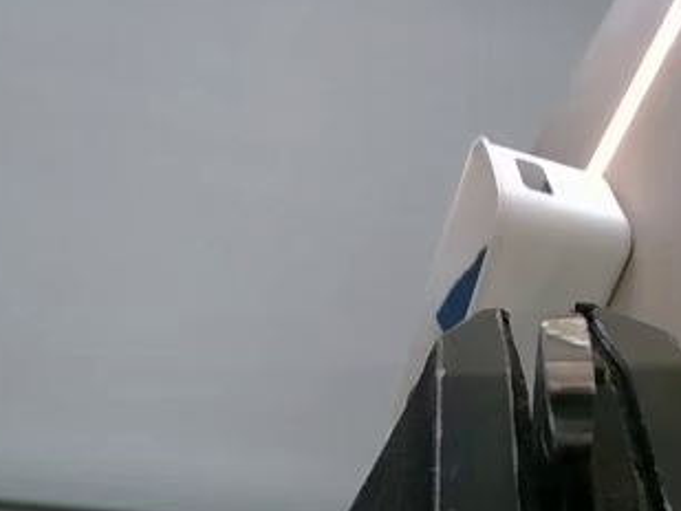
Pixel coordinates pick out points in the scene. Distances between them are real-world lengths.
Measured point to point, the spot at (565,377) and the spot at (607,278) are 45.9 centimetres apart.
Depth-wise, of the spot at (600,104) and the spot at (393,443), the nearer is the spot at (393,443).
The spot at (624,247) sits 50.1 centimetres from the camera.
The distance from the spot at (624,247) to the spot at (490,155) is 10.0 centimetres.
